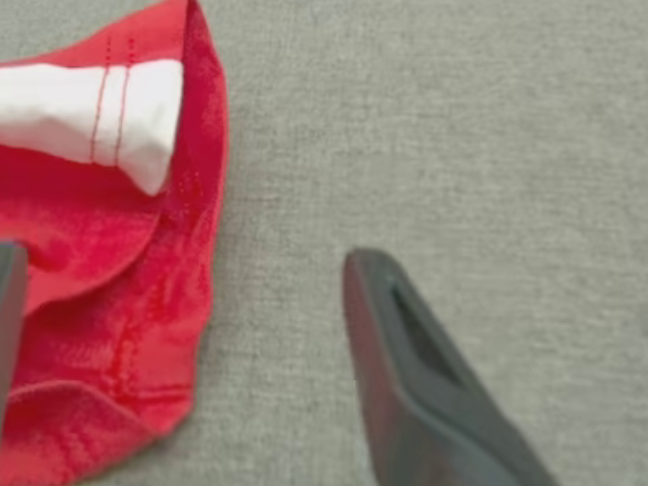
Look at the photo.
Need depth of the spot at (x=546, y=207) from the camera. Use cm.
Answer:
19.8 centimeters
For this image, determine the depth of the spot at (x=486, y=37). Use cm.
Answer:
25.3 centimeters
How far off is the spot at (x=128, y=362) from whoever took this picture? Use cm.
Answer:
15.6 centimeters
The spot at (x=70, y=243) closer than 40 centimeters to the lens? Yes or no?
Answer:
yes
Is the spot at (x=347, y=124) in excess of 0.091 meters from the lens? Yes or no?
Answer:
yes
